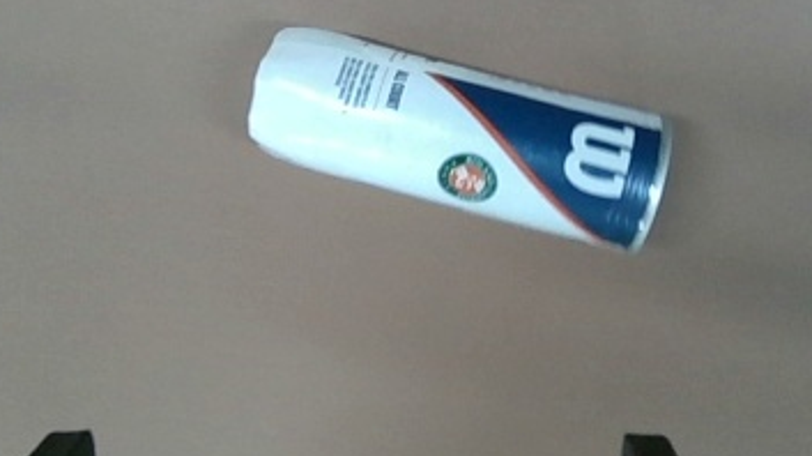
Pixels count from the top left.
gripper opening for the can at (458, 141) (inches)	2.8
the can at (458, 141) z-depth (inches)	17.4
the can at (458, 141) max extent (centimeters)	20.9
